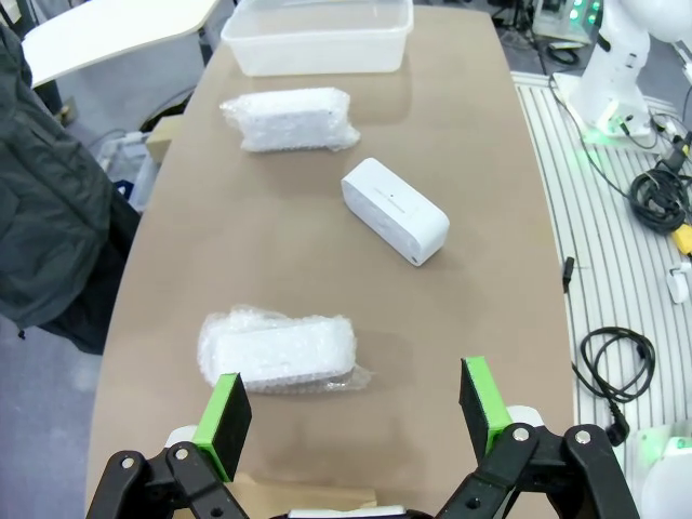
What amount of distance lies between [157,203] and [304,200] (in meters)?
0.23

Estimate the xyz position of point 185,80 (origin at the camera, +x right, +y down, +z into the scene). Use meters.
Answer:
(-1.031, -1.168, 2.147)

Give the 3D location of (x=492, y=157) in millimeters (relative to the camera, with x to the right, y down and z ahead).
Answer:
(215, -162, 548)

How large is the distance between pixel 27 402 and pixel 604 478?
6.868 ft

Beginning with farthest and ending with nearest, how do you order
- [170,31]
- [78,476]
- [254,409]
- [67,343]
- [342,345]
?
[67,343] → [78,476] → [170,31] → [254,409] → [342,345]

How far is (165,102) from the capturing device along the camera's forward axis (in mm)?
2077

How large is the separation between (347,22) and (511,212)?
1.691ft

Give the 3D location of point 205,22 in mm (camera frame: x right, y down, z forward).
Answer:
(-363, -619, 820)

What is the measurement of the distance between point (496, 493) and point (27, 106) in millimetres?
737

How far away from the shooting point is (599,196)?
66.3cm

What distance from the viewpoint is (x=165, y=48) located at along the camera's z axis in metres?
2.36

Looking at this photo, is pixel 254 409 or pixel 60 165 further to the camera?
pixel 60 165

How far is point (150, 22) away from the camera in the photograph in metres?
0.85

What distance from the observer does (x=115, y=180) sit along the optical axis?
5.982 ft

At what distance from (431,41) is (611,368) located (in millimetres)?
683

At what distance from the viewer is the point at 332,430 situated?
0.40m

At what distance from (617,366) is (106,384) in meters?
0.77

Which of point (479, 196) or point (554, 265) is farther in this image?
point (479, 196)

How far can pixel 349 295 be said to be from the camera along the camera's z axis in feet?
1.54

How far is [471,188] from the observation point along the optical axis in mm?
526

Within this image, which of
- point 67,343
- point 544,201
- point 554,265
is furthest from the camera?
point 67,343

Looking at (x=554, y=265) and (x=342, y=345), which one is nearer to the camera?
(x=342, y=345)

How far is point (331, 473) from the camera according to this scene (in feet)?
1.25
